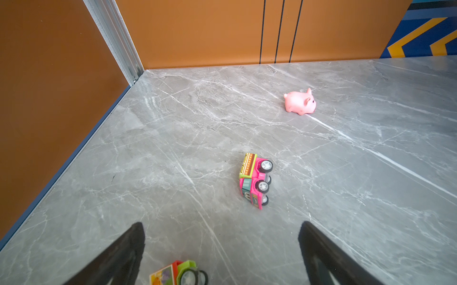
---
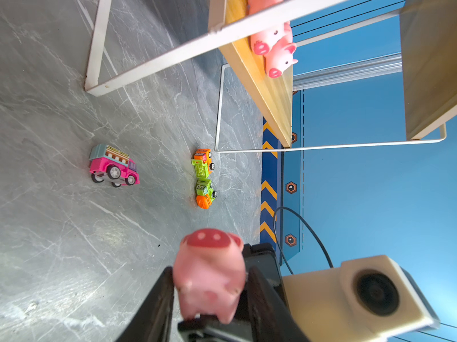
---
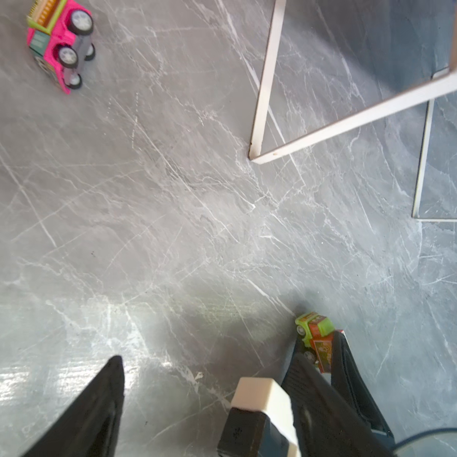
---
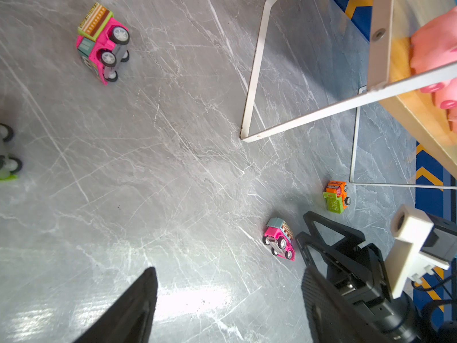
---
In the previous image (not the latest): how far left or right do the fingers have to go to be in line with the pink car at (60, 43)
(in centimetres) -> 8.7 left
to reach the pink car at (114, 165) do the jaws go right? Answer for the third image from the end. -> No
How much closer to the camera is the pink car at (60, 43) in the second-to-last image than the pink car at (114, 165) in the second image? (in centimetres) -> 4.5
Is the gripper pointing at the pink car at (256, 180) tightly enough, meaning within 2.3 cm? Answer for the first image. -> No
